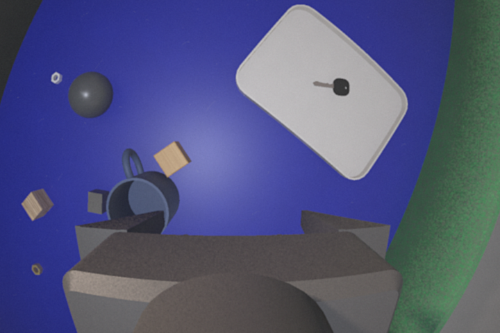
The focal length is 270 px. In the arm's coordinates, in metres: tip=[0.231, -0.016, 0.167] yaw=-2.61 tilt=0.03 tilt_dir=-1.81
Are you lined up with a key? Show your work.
Key: at (336, 86)
Spot straight below the gripper: (228, 175)
Offset right in the image ≈ 0.158 m
Offset up in the image ≈ 0.131 m
Image right, in the arm's axes = (cos(yaw), sin(yaw)) = (cos(-2.61), sin(-2.61)) = (-0.862, -0.507)
Image up, in the arm's axes = (-sin(yaw), cos(yaw)) = (0.507, -0.862)
Move = offset right × image right + offset up × image up = 0.158 × (-0.862, -0.507) + 0.131 × (0.507, -0.862) = (-0.070, -0.193) m
Goal = tip + move = (0.231, -0.016) + (-0.070, -0.193) = (0.161, -0.209) m
Distance to move = √((-0.070)² + (-0.193)²) = 0.205 m
Lined up (within 0.02 m)? 0.205 ≥ 0.02, so no
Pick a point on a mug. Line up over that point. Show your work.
Mug: at (143, 193)
Spot straight below the gripper: (228, 175)
Offset right in the image ≈ -0.125 m
Offset up in the image ≈ -0.027 m
Image right, in the arm's axes = (cos(yaw), sin(yaw)) = (cos(-2.61), sin(-2.61)) = (-0.862, -0.507)
Image up, in the arm's axes = (-sin(yaw), cos(yaw)) = (0.507, -0.862)
Move = offset right × image right + offset up × image up = -0.125 × (-0.862, -0.507) + (-0.027) × (0.507, -0.862) = (0.094, 0.087) m
Goal = tip + move = (0.231, -0.016) + (0.094, 0.087) = (0.325, 0.071) m
Distance to move = √(0.094² + 0.087²) = 0.128 m
Already lined up (within 0.02 m)? 0.128 ≥ 0.02, so no
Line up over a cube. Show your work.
Cube: at (172, 158)
Spot straight below the gripper: (228, 175)
Offset right in the image ≈ -0.074 m
Offset up in the image ≈ 0.025 m
Image right, in the arm's axes = (cos(yaw), sin(yaw)) = (cos(-2.61), sin(-2.61)) = (-0.862, -0.507)
Image up, in the arm's axes = (-sin(yaw), cos(yaw)) = (0.507, -0.862)
Move = offset right × image right + offset up × image up = -0.074 × (-0.862, -0.507) + 0.025 × (0.507, -0.862) = (0.076, 0.016) m
Goal = tip + move = (0.231, -0.016) + (0.076, 0.016) = (0.307, 0.000) m
Distance to move = √(0.076² + 0.016²) = 0.078 m
Already lined up (within 0.02 m)? 0.078 ≥ 0.02, so no
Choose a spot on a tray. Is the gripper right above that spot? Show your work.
Tray: at (317, 109)
Spot straight below the gripper: (228, 175)
Offset right in the image ≈ 0.130 m
Offset up in the image ≈ 0.094 m
Image right, in the arm's axes = (cos(yaw), sin(yaw)) = (cos(-2.61), sin(-2.61)) = (-0.862, -0.507)
Image up, in the arm's axes = (-sin(yaw), cos(yaw)) = (0.507, -0.862)
Move = offset right × image right + offset up × image up = 0.130 × (-0.862, -0.507) + 0.094 × (0.507, -0.862) = (-0.064, -0.147) m
Goal = tip + move = (0.231, -0.016) + (-0.064, -0.147) = (0.167, -0.163) m
Distance to move = √((-0.064)² + (-0.147)²) = 0.160 m
Lined up (within 0.02 m)? 0.160 ≥ 0.02, so no
